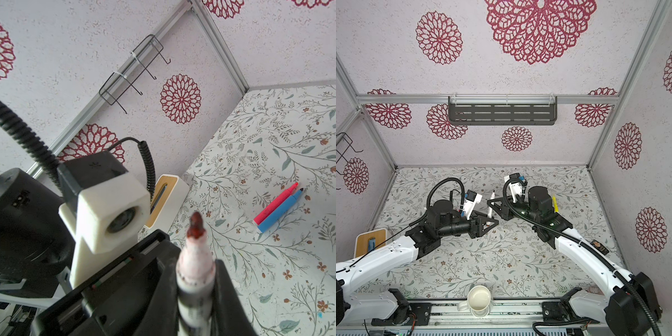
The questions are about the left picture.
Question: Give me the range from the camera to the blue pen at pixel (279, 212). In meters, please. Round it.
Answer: 0.35 m.

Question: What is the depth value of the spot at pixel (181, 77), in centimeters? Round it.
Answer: 69 cm.

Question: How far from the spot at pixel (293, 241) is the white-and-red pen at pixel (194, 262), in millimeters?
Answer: 347 mm.

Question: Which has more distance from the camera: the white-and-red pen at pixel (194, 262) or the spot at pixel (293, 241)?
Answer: The spot at pixel (293, 241).

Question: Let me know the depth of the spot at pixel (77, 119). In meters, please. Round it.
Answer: 0.61 m.

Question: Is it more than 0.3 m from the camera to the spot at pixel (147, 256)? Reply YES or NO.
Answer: NO.

